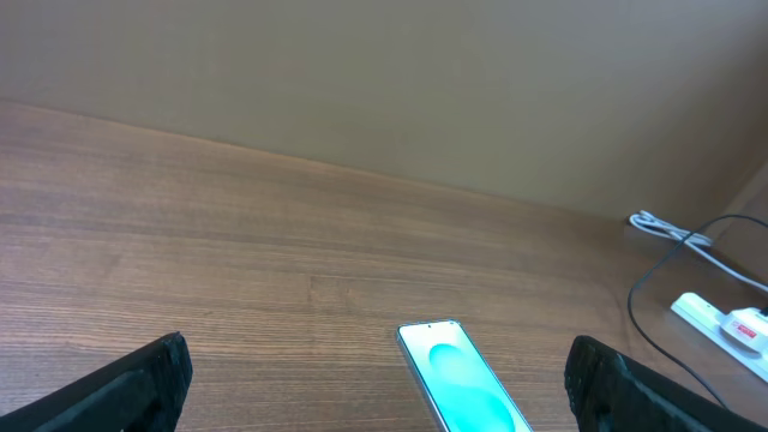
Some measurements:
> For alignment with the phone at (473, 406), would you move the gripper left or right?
right
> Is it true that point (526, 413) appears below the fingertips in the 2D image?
yes
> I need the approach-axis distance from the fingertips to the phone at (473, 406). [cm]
13
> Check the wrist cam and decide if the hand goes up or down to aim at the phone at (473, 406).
down
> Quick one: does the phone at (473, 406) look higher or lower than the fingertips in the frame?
lower
